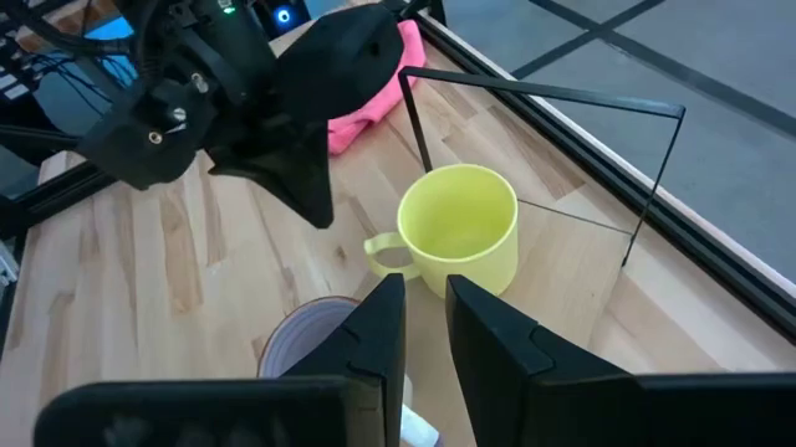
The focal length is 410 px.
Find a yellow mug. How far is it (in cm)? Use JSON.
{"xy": [457, 210], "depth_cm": 35.0}
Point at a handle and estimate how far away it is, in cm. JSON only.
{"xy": [386, 241], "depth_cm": 31.0}
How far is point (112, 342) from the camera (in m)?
0.48
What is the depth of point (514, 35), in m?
2.04
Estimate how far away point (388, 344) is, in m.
0.07
